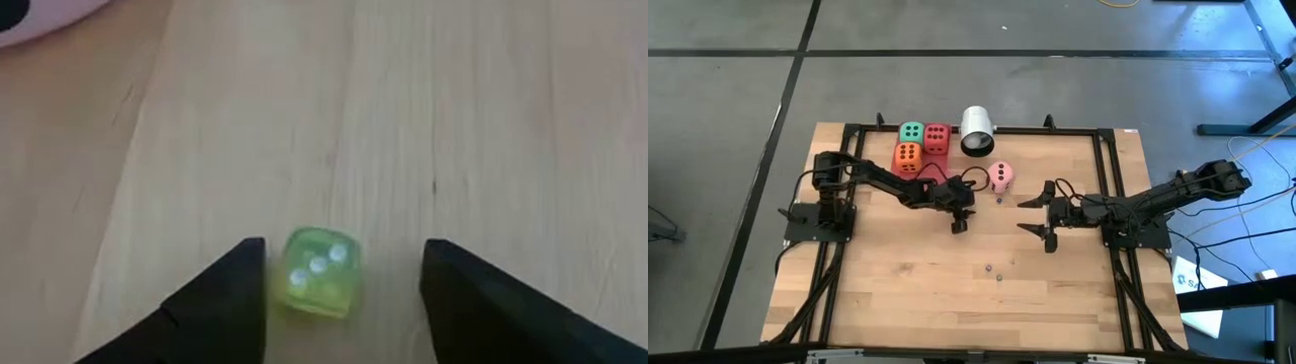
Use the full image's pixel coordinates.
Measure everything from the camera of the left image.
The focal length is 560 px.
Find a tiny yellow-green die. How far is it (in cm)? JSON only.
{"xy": [321, 275], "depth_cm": 10.2}
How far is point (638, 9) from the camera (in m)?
0.135
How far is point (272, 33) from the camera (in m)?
0.139
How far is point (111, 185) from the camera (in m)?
0.125
